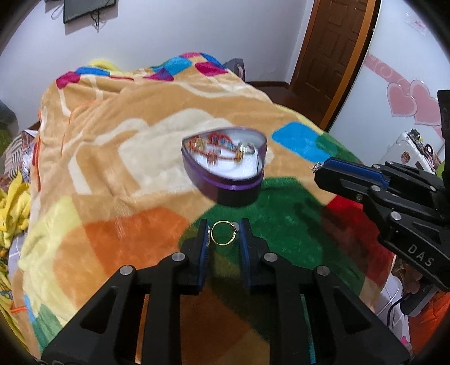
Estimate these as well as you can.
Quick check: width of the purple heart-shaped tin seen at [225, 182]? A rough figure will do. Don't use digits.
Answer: three inches
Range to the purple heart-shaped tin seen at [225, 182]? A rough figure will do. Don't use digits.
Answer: six inches
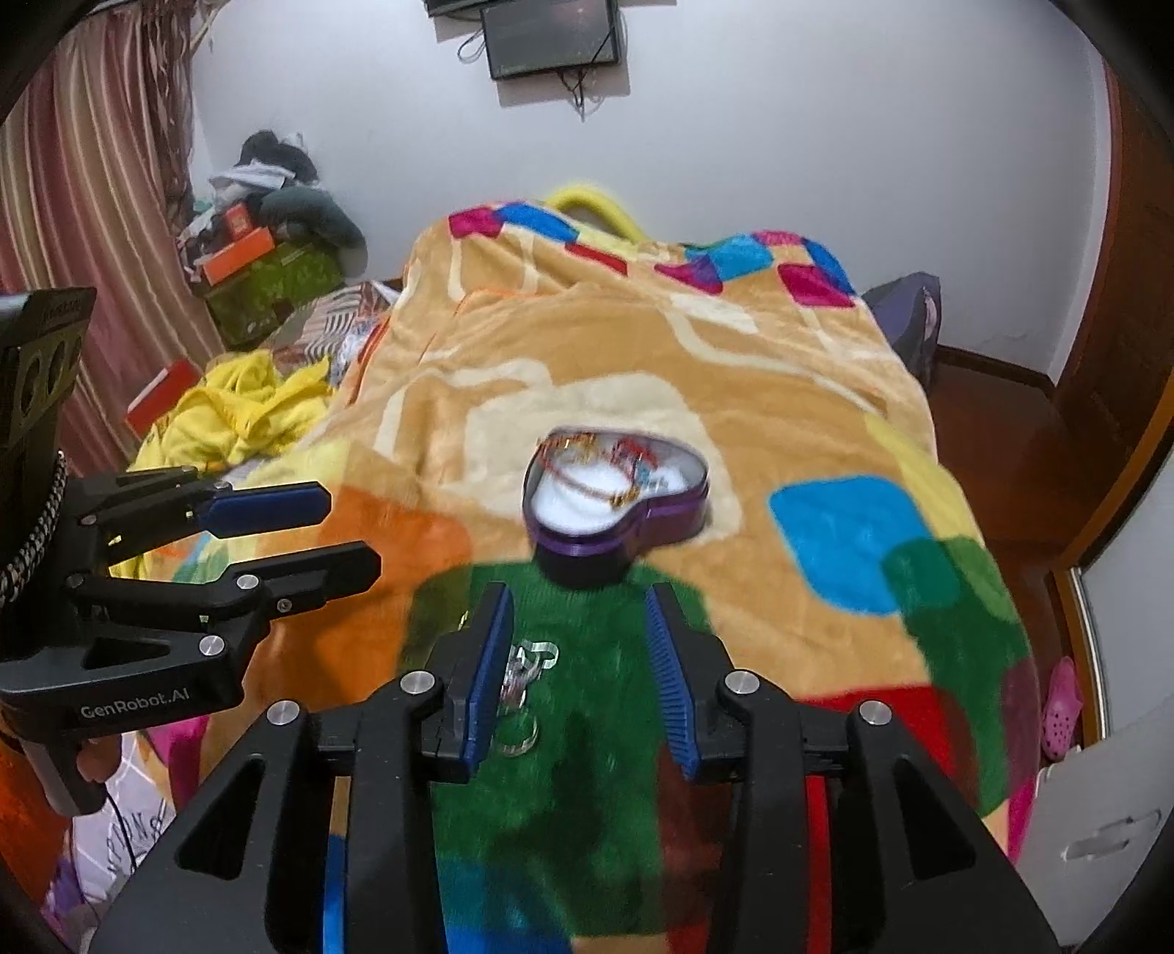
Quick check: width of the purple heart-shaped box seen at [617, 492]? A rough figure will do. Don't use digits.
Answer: four inches
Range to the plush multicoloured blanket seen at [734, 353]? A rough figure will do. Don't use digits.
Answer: fourteen inches
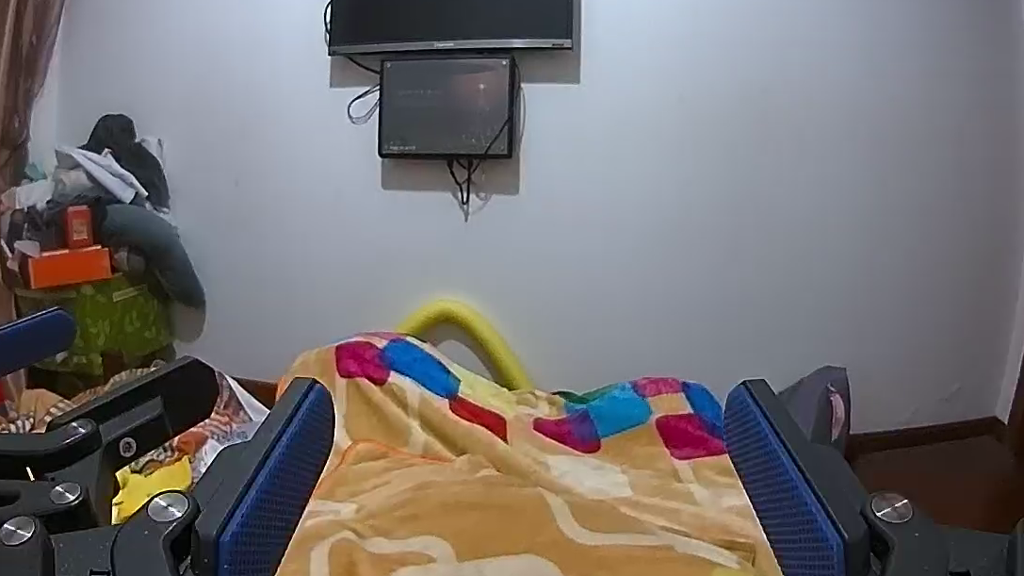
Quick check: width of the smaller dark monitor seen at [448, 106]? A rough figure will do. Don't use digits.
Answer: fifteen inches
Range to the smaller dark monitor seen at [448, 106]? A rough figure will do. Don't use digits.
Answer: sixty-three inches
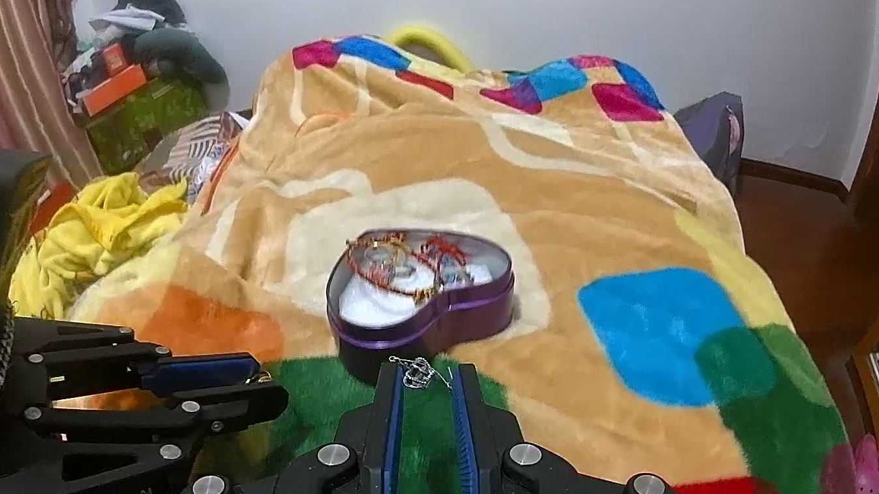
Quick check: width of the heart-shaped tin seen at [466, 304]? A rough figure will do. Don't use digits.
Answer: four inches
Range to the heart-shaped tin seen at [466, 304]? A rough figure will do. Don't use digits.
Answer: eight inches
